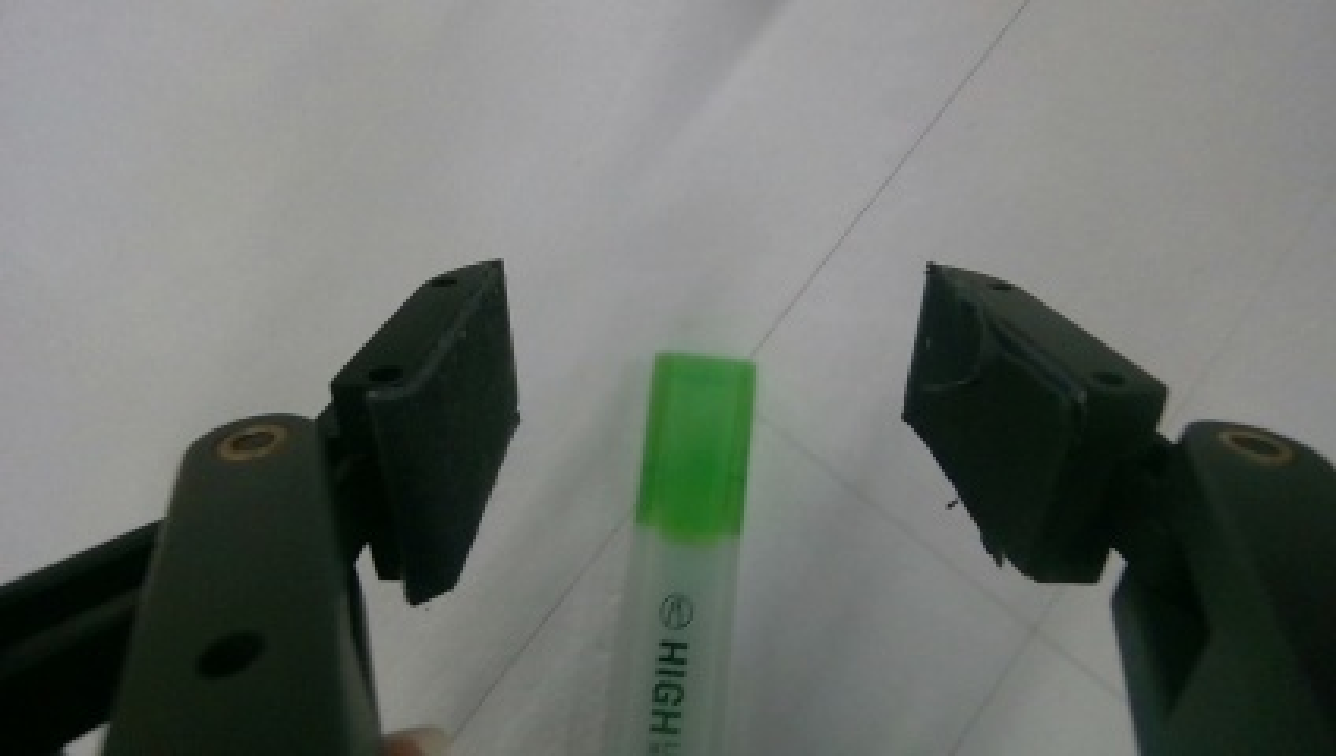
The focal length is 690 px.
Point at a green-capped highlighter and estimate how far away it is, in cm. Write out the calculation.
Position in the image: (669, 685)
Edge pixels: (634, 553), (734, 562)
Apparent span = √((734 − 634)² + (562 − 553)²) = 100 px
True span ≈ 2.2 cm
Depth = focal length × true span / apparent span = 690 × 2.2 / 100 = 15.2 cm
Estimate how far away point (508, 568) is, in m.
0.16
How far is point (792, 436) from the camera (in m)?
0.17
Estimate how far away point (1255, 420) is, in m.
0.17
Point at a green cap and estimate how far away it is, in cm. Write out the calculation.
Position in the image: (697, 433)
Edge pixels: (687, 540), (705, 358)
Apparent span = √((705 − 687)² + (540 − 358)²) = 183 px
True span ≈ 4.1 cm
Depth = focal length × true span / apparent span = 690 × 4.1 / 183 = 15.5 cm
